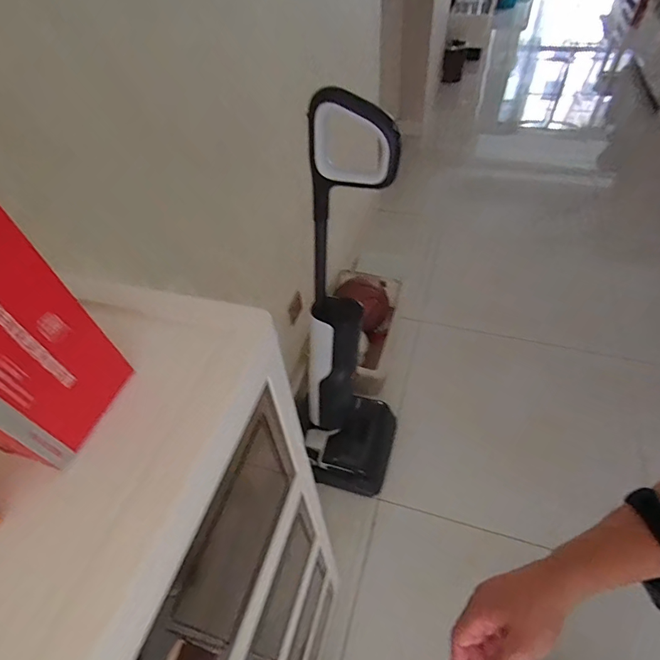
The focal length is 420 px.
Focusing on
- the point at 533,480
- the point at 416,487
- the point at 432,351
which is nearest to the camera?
the point at 416,487

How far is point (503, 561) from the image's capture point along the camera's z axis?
4.176ft

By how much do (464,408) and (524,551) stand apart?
0.823 m

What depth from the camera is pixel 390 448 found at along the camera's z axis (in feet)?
4.782

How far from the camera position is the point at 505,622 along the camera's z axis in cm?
39.4

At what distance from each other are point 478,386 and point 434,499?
2.560ft

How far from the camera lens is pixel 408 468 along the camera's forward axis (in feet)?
4.801

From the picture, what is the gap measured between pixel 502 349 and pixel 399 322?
496mm

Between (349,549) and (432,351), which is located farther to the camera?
(432,351)

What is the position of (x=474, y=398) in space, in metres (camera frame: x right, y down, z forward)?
(0.704, 0.334, 2.026)

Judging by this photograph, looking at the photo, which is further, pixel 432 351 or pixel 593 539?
pixel 432 351

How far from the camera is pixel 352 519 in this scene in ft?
4.374

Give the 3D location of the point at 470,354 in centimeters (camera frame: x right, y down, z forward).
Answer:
(67.8, 11.7, 201.2)

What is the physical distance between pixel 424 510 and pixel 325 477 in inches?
13.51

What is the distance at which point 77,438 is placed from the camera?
287 mm

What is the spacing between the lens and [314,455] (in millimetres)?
1364

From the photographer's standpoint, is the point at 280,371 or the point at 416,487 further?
the point at 416,487

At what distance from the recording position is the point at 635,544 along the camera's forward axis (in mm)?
377

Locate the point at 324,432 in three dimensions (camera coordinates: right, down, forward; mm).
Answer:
(-18, 340, 1377)

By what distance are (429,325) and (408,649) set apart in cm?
128.0

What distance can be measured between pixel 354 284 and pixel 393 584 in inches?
43.45

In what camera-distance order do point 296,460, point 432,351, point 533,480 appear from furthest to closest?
point 432,351, point 533,480, point 296,460

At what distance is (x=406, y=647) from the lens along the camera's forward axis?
46.16 inches
